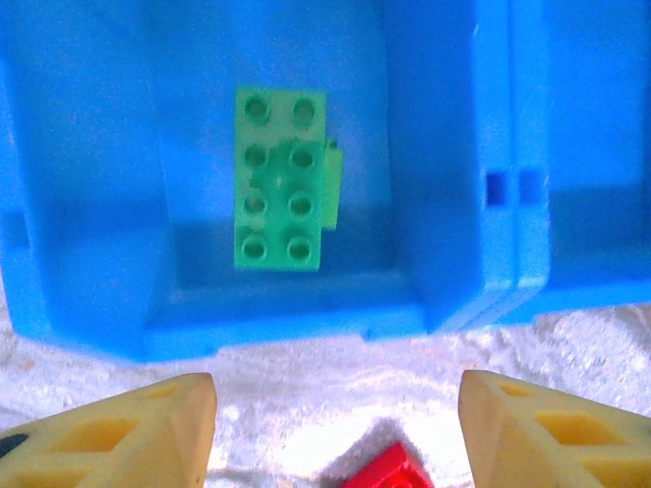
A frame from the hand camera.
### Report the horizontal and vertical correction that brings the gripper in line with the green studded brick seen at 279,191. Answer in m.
Getting the TCP in line with the green studded brick seen at 279,191 takes 0.020 m left and 0.028 m up.

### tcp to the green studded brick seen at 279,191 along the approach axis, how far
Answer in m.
Measured along the approach axis, the fingertips are short of the green studded brick seen at 279,191 by 0.066 m.

